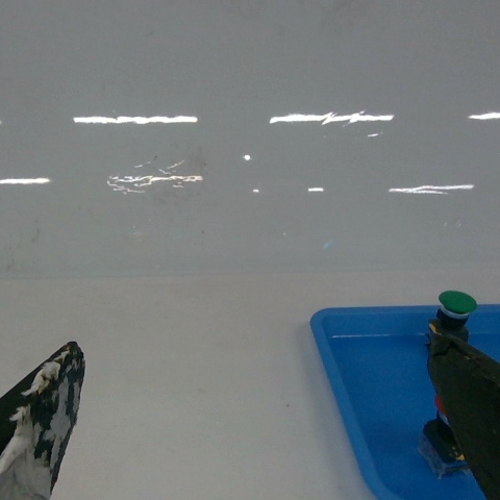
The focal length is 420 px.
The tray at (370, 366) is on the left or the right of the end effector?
right
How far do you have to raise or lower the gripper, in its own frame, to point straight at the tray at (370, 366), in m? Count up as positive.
-0.283
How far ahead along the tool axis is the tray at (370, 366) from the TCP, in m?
0.281
